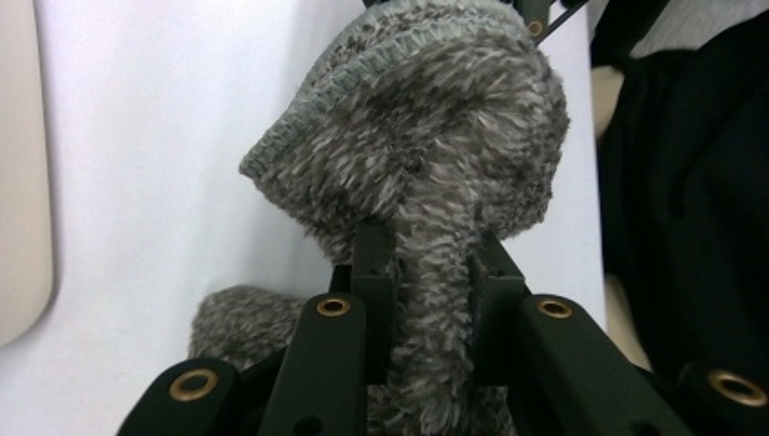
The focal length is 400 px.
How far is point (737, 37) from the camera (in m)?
0.355
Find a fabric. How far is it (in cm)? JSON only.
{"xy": [684, 146], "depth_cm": 30.7}
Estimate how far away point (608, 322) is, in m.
0.320
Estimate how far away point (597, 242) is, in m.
0.232
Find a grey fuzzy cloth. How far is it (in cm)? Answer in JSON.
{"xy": [414, 138], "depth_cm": 8.9}
